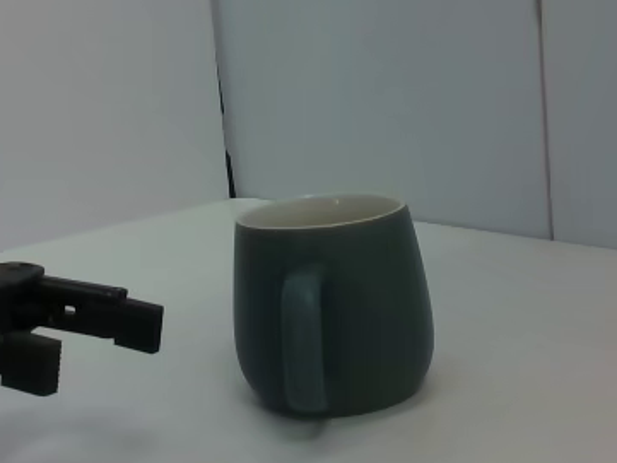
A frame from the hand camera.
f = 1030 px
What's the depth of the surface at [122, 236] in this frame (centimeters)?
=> 93.7 cm or so.
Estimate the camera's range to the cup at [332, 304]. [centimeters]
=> It's about 46.1 cm away.
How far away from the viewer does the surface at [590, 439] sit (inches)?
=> Around 17.0 in.
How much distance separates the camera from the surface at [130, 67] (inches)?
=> That's 39.0 in.
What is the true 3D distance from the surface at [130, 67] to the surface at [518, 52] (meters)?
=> Somewhere around 0.405 m.
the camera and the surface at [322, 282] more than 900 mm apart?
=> no
